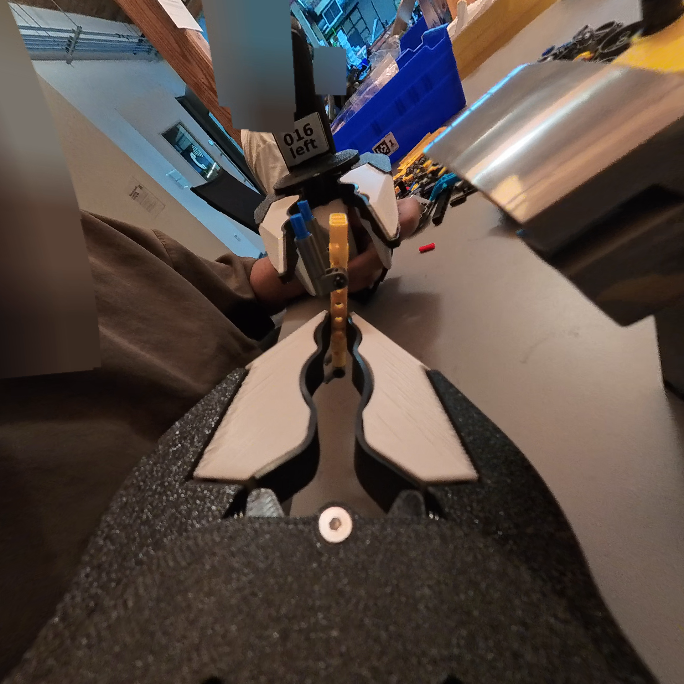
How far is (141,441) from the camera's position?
8.40 inches

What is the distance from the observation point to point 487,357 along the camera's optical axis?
17.1cm

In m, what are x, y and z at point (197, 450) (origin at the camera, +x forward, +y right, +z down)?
(0.069, -0.035, 0.026)

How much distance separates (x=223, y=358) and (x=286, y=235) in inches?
7.99

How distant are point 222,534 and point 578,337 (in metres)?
0.173

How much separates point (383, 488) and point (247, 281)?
40.8cm

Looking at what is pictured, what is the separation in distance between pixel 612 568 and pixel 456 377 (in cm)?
9.9

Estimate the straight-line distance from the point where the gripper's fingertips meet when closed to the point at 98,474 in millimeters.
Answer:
186

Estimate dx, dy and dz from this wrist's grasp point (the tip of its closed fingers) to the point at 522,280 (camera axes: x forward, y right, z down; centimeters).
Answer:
(3.5, 11.8, -2.6)

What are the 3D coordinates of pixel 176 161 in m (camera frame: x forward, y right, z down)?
(3.909, -2.259, -2.463)

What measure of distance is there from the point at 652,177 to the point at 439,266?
227mm

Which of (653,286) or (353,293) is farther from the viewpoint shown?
(353,293)

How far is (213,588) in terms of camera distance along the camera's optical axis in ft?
0.145

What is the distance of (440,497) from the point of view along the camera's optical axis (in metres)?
0.060

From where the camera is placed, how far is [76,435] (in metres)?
0.186

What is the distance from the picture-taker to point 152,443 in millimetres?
219

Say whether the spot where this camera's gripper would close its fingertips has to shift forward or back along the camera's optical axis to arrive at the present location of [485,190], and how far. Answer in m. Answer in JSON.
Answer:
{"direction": "back", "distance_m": 0.104}

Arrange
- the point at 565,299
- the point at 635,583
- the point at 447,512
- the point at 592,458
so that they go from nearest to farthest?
the point at 447,512 → the point at 635,583 → the point at 592,458 → the point at 565,299

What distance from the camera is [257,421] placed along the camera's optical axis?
7.7 centimetres

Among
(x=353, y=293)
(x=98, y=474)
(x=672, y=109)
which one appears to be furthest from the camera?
(x=353, y=293)

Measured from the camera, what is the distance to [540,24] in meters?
0.473

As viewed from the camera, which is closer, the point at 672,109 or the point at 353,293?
the point at 672,109

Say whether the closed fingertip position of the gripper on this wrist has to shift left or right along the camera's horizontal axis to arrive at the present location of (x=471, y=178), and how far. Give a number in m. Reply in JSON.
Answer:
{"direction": "right", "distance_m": 0.023}

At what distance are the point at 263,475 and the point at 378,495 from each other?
0.102ft

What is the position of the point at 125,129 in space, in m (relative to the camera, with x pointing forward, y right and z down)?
(3.380, -2.545, -2.503)

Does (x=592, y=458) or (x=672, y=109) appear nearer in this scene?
(x=672, y=109)

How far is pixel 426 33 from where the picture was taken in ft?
1.713
